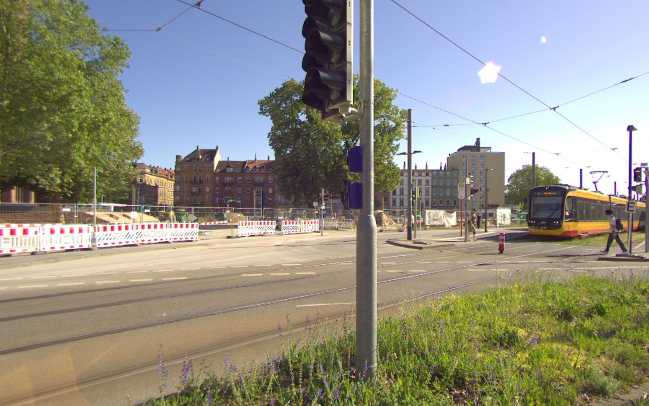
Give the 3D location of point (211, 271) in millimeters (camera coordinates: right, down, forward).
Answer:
(-2788, 1626, 9524)

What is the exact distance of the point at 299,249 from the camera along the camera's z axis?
15.9 m

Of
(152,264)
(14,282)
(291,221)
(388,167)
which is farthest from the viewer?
(388,167)

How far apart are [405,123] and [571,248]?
10191 millimetres

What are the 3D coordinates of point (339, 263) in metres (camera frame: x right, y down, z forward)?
(0.41, 1.69, 11.55)

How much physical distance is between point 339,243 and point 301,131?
109 feet

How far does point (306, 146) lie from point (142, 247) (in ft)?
111

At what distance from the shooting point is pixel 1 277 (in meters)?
8.77

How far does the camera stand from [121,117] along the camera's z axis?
32.4m

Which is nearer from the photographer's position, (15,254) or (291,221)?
(15,254)

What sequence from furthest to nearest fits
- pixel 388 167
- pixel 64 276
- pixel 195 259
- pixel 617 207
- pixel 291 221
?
pixel 388 167, pixel 291 221, pixel 617 207, pixel 195 259, pixel 64 276

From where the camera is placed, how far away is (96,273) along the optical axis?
943cm

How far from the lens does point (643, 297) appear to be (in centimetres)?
617

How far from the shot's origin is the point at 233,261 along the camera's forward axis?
38.5ft

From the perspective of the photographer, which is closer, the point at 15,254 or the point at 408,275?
the point at 408,275

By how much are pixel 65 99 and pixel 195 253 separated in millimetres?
16601

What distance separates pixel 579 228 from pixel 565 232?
272 centimetres

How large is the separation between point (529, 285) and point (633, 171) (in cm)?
1498

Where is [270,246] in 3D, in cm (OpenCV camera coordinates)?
(-243, 186, 1736)

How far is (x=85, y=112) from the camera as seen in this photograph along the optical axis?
2523cm

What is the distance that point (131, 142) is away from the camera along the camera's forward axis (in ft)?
130

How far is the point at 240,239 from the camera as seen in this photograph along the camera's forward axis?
2283 centimetres

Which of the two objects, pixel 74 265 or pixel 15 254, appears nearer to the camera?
pixel 74 265
